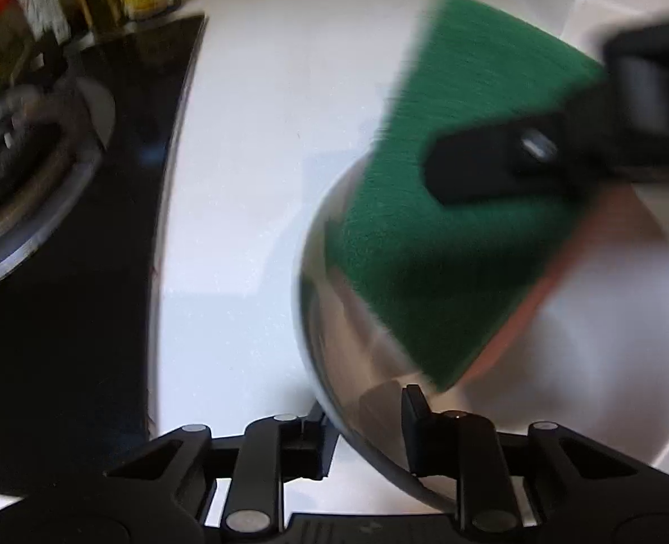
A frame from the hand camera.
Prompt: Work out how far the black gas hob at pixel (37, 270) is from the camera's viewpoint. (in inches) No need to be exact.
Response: 8 in

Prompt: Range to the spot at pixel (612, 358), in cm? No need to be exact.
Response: 16 cm

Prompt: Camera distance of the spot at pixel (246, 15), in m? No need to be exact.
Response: 0.34 m

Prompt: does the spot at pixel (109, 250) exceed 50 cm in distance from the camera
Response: no

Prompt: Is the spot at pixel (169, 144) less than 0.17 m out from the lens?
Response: no

